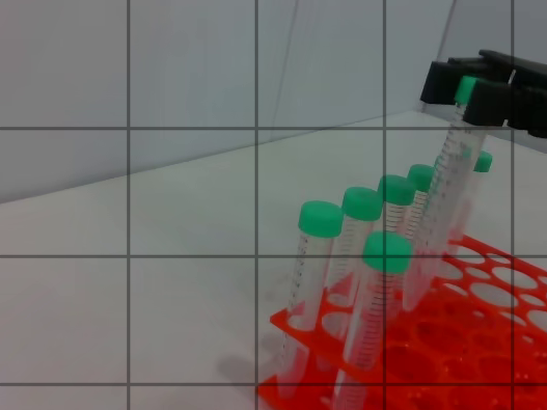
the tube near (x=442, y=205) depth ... 33.4 cm
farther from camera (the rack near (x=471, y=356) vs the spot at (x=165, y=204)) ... the spot at (x=165, y=204)
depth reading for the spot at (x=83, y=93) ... 51.2 cm
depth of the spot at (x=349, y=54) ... 78.1 cm
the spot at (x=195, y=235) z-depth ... 50.4 cm
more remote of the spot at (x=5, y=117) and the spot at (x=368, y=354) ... the spot at (x=5, y=117)
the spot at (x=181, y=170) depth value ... 61.6 cm
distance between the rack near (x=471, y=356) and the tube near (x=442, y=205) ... 7.8 cm
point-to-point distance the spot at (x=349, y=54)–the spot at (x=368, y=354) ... 54.6 cm
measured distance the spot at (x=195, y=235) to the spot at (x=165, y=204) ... 5.6 cm
